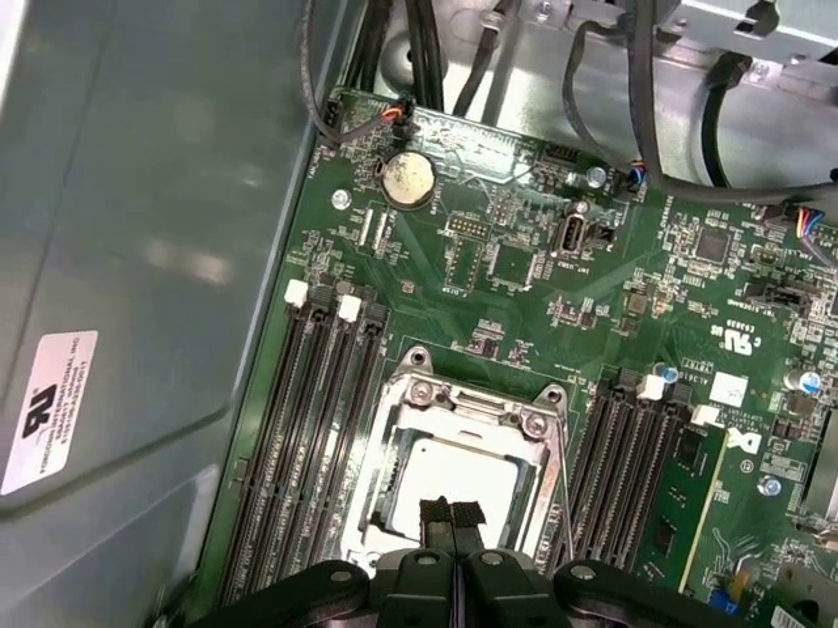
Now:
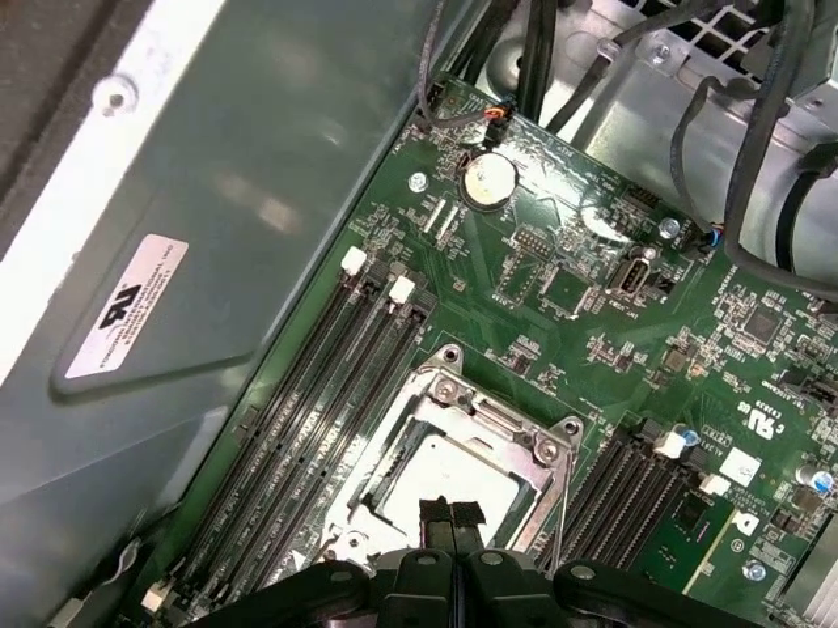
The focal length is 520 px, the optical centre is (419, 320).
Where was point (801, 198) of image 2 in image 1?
[717, 113]
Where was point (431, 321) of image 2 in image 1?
[390, 329]
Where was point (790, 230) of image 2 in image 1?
[714, 147]
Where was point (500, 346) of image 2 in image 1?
[464, 335]
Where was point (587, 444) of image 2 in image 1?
[574, 407]
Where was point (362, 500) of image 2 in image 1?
[370, 520]
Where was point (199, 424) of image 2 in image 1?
[195, 488]
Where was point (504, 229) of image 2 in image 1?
[437, 222]
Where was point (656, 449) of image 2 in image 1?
[639, 395]
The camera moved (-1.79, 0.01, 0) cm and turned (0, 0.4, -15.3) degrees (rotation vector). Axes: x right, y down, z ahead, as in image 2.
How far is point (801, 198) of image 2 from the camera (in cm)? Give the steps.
In image 1: (717, 113)
Lens distortion: small
With the camera's turn undone = (717, 113) rotated by (0, -0.4, 15.3) degrees = (756, 199)
Parallax in x = 756 - 801 = -45 px
Pixels from centre = 756 - 419 = 337 px
Depth = (focal length * move right - pixels from centre * move ahead) / parallax = (520 * (-1.79) - 337 * 0) / (-45) = (-930.8 - 0) / (-45) = -930.8 / (-45) = 20.7 cm
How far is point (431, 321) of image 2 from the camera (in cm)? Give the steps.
In image 1: (390, 329)
Lens distortion: small
With the camera's turn undone = (390, 329) rotated by (0, -0.4, 15.3) degrees = (385, 321)
Parallax in x = 385 - 431 = -46 px
Pixels from centre = 385 - 419 = -34 px
Depth = (focal length * move right - pixels from centre * move ahead) / parallax = (520 * (-1.79) - (-34) * 0) / (-46) = (-930.8 - 0) / (-46) = -930.8 / (-46) = 20.2 cm
